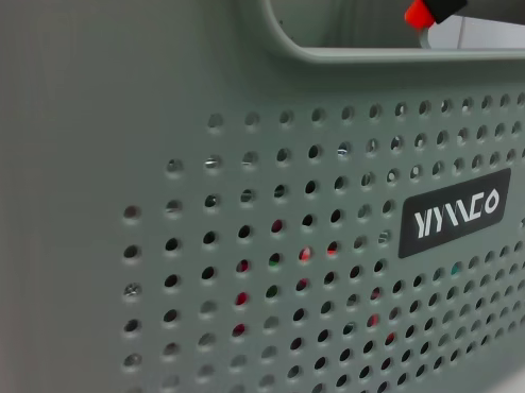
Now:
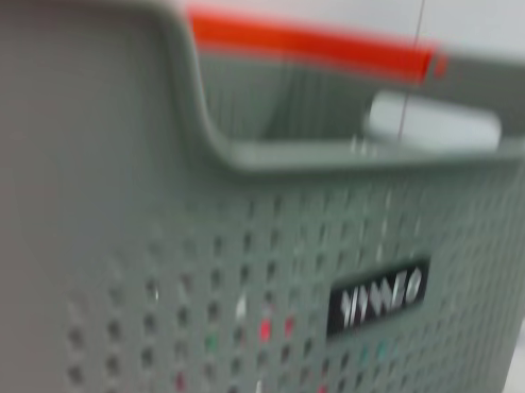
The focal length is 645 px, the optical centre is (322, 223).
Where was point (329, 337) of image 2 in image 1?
[402, 254]
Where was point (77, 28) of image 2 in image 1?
out of view
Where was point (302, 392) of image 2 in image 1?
[373, 310]
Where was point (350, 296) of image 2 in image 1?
[424, 214]
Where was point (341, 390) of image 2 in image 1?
[414, 309]
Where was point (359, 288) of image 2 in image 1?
[432, 204]
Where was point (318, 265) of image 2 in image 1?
[390, 179]
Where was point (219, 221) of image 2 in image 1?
[283, 128]
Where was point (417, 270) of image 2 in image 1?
[494, 186]
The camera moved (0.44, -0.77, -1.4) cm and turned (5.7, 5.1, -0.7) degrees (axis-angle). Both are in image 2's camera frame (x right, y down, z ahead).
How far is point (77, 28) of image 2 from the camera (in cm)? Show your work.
Same point in image 1: out of view, so can't triangulate
Depth ≈ 14.3 cm
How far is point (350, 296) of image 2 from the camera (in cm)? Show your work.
Same point in image 1: (424, 214)
Lens distortion: small
Corrected for the turn = (424, 214) rotated by (-5.7, -5.1, 0.7) degrees = (366, 279)
Parallax in y = 279 - 296 = -17 px
Pixels from centre = 279 - 223 = 56 px
Depth = (focal length · move down - pixels from centre · move ahead) / parallax = (645 · (-0.77) - 56 · (-1.4)) / (-17) = (-496.65 - (-78.4)) / (-17) = -418.25 / (-17) = 24.6 cm
